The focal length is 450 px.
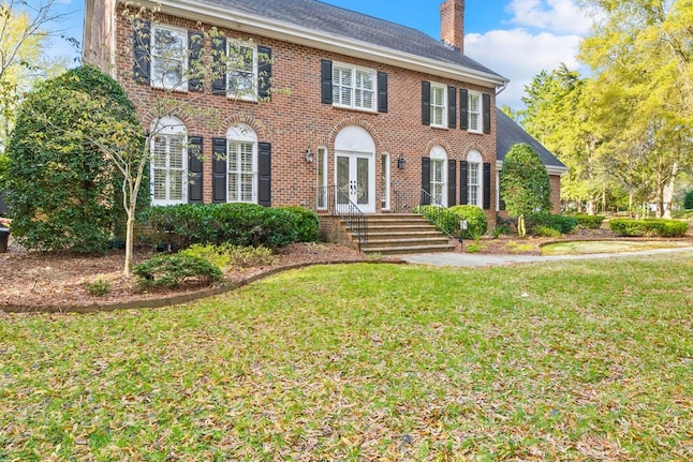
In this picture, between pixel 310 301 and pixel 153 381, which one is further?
pixel 310 301

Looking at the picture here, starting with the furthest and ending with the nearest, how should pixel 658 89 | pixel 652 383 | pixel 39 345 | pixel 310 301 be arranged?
pixel 658 89
pixel 310 301
pixel 39 345
pixel 652 383

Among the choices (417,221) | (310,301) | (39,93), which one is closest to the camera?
(310,301)

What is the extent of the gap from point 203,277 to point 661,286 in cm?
674

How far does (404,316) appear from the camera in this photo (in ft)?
16.6

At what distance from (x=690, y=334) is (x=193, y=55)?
32.1ft

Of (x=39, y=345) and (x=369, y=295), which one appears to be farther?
(x=369, y=295)

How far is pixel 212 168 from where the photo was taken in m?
11.3

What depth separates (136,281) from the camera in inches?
247

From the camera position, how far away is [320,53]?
1279 centimetres

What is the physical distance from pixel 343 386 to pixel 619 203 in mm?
35485

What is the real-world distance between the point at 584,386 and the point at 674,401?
0.58 meters

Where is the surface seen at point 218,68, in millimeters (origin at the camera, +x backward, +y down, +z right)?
(-7763, -2747, -2109)

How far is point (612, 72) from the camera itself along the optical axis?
18.2 metres

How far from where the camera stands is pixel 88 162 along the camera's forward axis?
8358 millimetres

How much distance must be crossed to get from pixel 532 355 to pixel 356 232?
25.0ft

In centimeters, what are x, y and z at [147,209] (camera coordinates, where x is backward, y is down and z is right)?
(-899, -42, -371)

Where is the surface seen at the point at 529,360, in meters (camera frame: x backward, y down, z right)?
(-3.79, 1.11, 1.58)

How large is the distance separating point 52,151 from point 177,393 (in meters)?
6.57

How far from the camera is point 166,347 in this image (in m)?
4.23

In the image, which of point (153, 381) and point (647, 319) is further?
point (647, 319)

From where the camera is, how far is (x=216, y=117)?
27.5ft

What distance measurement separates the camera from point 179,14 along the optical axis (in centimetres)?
1078
